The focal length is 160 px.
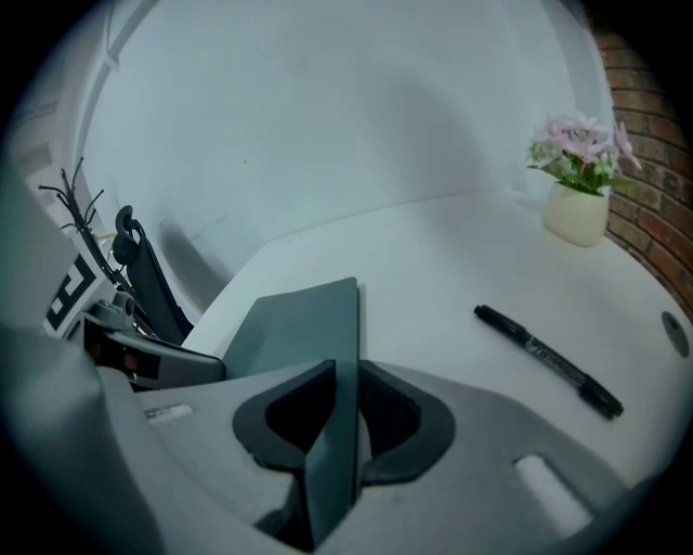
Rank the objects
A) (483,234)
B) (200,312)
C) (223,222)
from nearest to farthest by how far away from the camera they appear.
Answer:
1. (483,234)
2. (223,222)
3. (200,312)

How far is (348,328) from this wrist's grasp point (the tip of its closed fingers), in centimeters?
3.9

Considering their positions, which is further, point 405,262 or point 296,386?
point 405,262

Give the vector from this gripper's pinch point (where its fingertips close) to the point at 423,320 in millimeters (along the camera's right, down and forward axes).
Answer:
(76, -13, 31)

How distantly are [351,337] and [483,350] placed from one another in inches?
4.28

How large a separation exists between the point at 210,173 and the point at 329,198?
1.391ft

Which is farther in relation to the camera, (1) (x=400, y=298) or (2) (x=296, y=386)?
(1) (x=400, y=298)

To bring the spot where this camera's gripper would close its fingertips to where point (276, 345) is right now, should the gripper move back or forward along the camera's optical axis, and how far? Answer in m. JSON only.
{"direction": "forward", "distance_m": 0.044}

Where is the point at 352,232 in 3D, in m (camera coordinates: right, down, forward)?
(0.011, -0.096, 0.356)

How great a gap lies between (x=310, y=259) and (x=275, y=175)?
1.003 feet

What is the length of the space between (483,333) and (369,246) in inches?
8.28

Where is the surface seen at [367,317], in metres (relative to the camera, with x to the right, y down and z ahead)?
(0.020, 0.041, 0.159)

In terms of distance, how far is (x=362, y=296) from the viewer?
186mm

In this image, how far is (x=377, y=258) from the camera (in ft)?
0.79

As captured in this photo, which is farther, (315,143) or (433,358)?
(315,143)

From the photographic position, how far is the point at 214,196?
1.456 ft

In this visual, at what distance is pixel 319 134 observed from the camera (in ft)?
1.11

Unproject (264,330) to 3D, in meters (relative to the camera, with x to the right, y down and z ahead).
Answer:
(-0.095, 0.062, 0.171)

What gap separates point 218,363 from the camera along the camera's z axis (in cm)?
13.6

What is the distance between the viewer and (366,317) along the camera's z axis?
0.524ft

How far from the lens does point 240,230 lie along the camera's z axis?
0.51 metres

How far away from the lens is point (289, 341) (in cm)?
14.9

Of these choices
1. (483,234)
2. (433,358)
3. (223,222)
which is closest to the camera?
(433,358)

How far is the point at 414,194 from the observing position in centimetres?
40.7

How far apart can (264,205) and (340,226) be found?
0.26 m

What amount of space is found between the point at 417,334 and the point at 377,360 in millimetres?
41

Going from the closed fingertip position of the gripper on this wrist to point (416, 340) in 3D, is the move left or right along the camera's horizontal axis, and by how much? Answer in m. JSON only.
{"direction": "right", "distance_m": 0.064}
